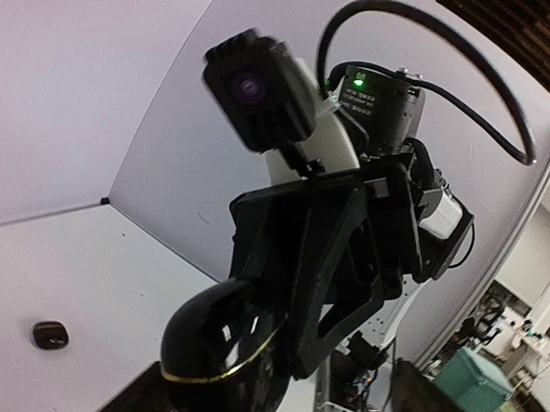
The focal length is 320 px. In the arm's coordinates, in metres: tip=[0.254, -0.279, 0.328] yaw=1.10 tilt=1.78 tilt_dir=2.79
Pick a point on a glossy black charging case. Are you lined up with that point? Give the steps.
Glossy black charging case: at (223, 367)
Where the gripper would land if lowered vertically: (283, 381)
Gap right in the picture: about -0.023 m
Gap up in the picture: about -0.021 m, after correcting for the viewing angle (in raw pixels, the point is above the landing spot)
Picture right, in the arm's axes = (cos(yaw), sin(yaw)) = (cos(1.10), sin(1.10)) = (0.454, 0.891)
Picture up, in the arm's axes = (-sin(yaw), cos(yaw)) = (-0.891, 0.454)
Move = gap right * picture right + gap up * picture up = -0.023 * (0.454, 0.891) + (-0.021) * (-0.891, 0.454) = (0.008, -0.030) m
Goal = tip + move = (0.254, -0.279) + (0.008, -0.030) = (0.262, -0.309) m
Distance to move = sqrt(0.008^2 + (-0.030)^2) = 0.031 m
Lined up (within 0.02 m)? 0.031 >= 0.02, so no
